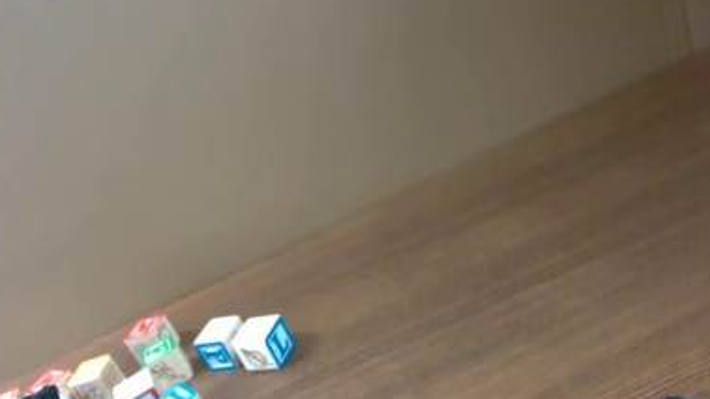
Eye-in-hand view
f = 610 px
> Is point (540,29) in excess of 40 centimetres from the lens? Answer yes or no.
yes
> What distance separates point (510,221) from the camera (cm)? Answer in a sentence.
Seen from the camera, point (510,221) lies at a depth of 51.8 centimetres.
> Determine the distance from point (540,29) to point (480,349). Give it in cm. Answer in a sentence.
The 3D distance between point (540,29) and point (480,349) comes to 38.5 centimetres.
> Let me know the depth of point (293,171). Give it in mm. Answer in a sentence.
Seen from the camera, point (293,171) lies at a depth of 625 millimetres.
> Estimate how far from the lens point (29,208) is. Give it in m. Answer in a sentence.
Point (29,208) sits 0.582 metres from the camera.
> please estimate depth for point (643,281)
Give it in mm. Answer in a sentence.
Point (643,281) appears at a camera distance of 388 millimetres.
